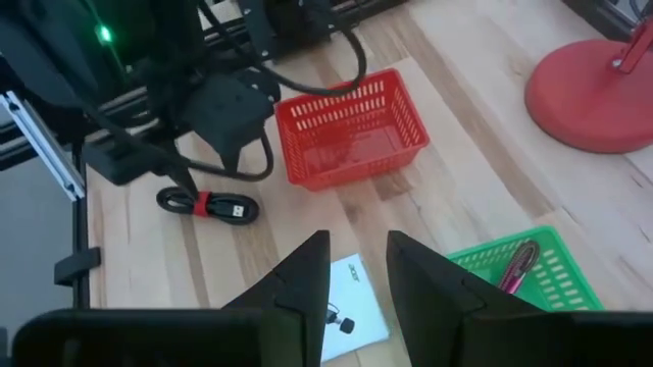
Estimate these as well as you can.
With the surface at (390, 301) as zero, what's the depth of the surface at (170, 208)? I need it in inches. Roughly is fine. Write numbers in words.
three inches
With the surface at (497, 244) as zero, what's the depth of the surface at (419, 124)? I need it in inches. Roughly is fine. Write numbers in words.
two inches
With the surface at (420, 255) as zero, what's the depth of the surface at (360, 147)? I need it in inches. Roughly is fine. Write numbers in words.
thirteen inches
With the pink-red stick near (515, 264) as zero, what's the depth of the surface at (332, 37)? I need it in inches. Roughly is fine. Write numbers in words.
eight inches
